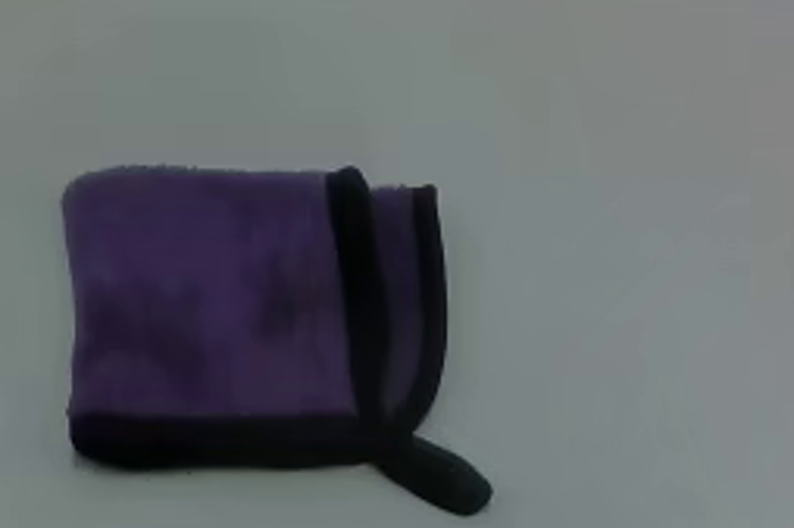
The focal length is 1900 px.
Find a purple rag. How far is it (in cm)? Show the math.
Pixel: (245, 317)
Edges: (74, 336), (446, 342)
Span in the image = sqrt((446 - 74)**2 + (342 - 336)**2) = 372 px
Physical span ~ 11.6 cm
Distance from the camera = focal length * physical span / span in the image = 1900 * 11.6 / 372 = 59.2 cm
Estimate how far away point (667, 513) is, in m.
0.565
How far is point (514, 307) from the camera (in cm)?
60.9
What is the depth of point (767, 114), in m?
0.655
